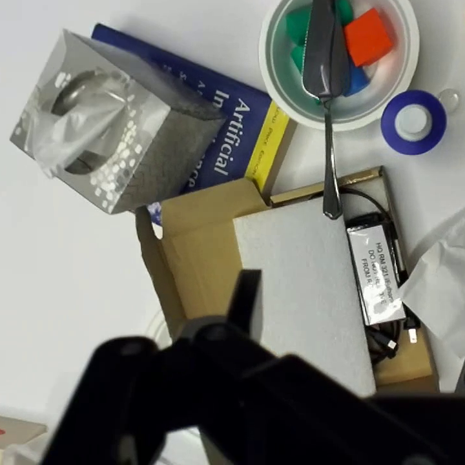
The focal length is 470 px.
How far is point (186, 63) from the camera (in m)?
0.495
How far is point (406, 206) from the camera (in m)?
0.520
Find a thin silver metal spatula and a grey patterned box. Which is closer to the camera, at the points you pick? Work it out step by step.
Thin silver metal spatula: at (325, 78), depth ≈ 45.2 cm
Grey patterned box: at (136, 152), depth ≈ 38.5 cm
Depths: 38.5 < 45.2
Closer to the camera: grey patterned box
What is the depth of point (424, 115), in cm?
35.8
